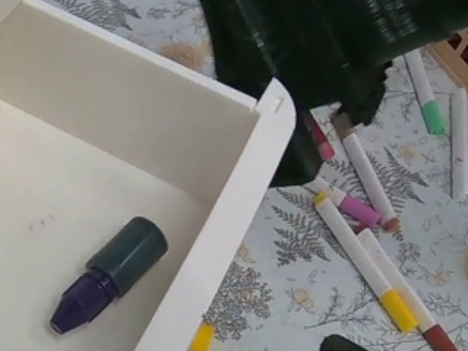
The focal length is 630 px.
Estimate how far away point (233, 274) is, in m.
0.460
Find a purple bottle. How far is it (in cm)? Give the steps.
Location: (132, 252)
Edge pixels: (54, 330), (157, 227)
Span in pixels = √((157 − 54)² + (330 − 227)²) = 146 px
Real span ≈ 6.1 cm
Distance = focal length × real span ÷ span in pixels = 630 × 6.1 ÷ 146 = 26.3 cm
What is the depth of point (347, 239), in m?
0.473
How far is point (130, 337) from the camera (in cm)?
25.6
